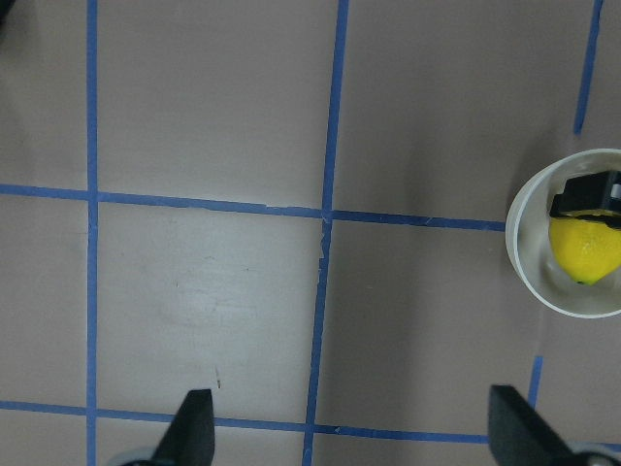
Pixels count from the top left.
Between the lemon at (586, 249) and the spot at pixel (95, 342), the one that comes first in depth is the lemon at (586, 249).
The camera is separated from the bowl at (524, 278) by 39.2 centimetres.
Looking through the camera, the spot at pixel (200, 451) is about 13.0 centimetres away.
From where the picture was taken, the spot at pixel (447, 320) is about 47.5 centimetres away.
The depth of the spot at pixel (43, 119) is 44.3 centimetres.
